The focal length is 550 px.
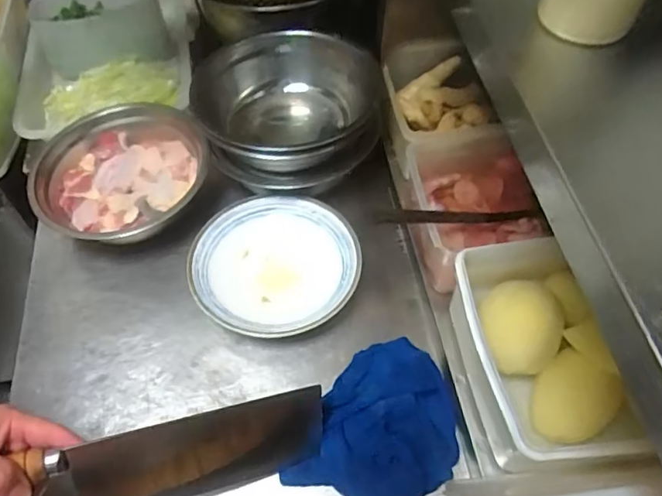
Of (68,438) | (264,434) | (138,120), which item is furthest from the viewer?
(138,120)

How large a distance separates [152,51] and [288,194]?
15.85 inches

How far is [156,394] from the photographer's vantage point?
0.587 metres

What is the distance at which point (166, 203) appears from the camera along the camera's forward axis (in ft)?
2.298

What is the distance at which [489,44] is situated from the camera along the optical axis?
758 millimetres

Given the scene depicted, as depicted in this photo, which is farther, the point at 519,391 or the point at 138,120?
the point at 138,120

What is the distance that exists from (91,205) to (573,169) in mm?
565

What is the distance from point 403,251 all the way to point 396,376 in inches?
7.13

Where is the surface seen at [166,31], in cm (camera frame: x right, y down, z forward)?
(-27.1, -35.4, 89.0)

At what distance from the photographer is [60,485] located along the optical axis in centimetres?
55.2

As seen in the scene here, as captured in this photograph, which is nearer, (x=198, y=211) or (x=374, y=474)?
(x=374, y=474)

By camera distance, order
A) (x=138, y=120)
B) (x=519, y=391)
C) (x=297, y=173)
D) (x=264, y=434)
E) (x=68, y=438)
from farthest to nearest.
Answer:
1. (x=138, y=120)
2. (x=297, y=173)
3. (x=264, y=434)
4. (x=519, y=391)
5. (x=68, y=438)

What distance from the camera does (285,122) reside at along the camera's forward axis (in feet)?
2.621

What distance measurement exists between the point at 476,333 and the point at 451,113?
0.998ft

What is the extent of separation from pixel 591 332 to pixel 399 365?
0.179 m

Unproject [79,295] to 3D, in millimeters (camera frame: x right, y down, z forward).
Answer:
(-316, 59, 664)

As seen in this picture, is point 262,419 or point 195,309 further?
point 195,309

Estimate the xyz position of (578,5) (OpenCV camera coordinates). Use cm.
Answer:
(15.7, -15.5, 37.2)

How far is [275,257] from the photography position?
0.669m

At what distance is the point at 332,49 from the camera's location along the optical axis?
2.368ft

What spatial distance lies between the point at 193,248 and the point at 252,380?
0.170 m

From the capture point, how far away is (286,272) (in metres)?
0.658

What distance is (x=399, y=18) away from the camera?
0.796 metres
